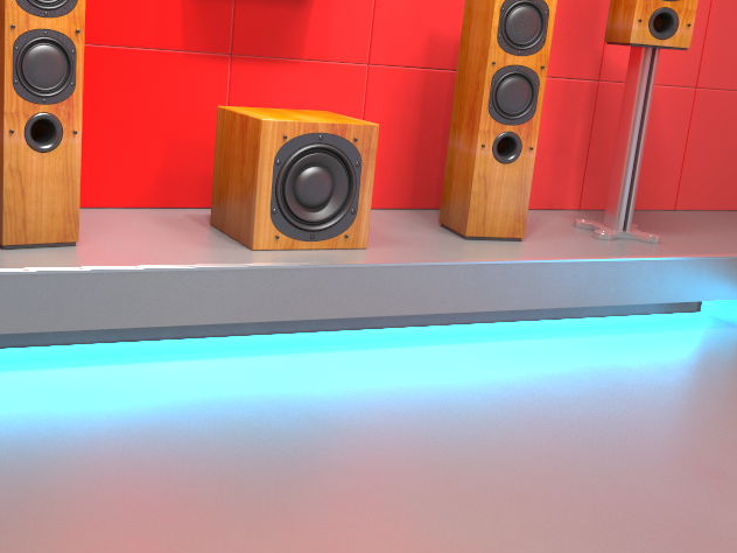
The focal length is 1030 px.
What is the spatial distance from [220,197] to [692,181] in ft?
7.32

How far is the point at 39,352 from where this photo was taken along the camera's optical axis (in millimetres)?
2586

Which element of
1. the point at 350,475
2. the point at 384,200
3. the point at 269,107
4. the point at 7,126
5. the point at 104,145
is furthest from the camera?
the point at 384,200

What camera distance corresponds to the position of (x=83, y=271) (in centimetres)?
244

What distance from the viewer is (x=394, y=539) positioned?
182 centimetres

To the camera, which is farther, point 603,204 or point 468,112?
point 603,204

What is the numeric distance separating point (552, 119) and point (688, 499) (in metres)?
2.12

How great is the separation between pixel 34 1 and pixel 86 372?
906 millimetres

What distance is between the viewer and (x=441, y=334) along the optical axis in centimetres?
313

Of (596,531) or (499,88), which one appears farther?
(499,88)

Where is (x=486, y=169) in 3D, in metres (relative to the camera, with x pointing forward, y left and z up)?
(3.25, -0.37, 0.33)

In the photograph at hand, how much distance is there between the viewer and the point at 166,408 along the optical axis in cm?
231

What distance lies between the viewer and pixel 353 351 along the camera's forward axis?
287cm

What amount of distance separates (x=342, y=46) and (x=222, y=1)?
448 mm

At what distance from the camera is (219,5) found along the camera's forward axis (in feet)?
10.7

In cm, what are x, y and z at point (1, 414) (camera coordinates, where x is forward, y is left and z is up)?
(217, 79, -30)

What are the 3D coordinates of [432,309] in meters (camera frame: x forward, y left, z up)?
(2.95, -0.18, -0.09)

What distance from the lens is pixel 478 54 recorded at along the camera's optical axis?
3227mm

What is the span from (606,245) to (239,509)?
1.94 m

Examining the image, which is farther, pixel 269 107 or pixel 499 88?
pixel 269 107

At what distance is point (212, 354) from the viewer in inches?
107

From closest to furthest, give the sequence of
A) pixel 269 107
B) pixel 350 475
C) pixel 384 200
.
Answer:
1. pixel 350 475
2. pixel 269 107
3. pixel 384 200

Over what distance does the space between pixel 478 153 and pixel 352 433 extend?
1.25 m
